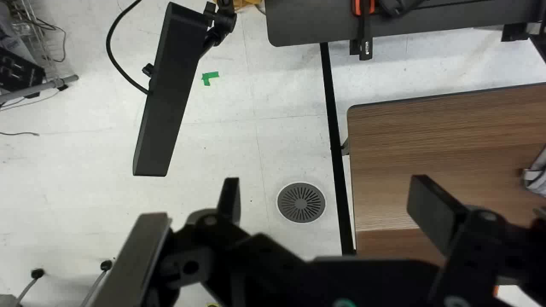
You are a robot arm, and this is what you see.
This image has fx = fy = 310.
[request] How broad is the floor drain @ (300, 202)? Answer in cm.
[reply] 25.3 centimetres or so.
[request] the depth at the floor drain @ (300, 202)? Answer in cm.
[reply] Somewhere near 163.2 centimetres.
[request] Find the real distance, not the image one, between the stand @ (170, 90) and the floor drain @ (300, 202). Answer in cm.
[reply] Close to 139.8 centimetres.
[request] Please tell me the depth of the stand @ (170, 90) as seen from the camera. Answer in cm.
[reply] 28.9 centimetres.
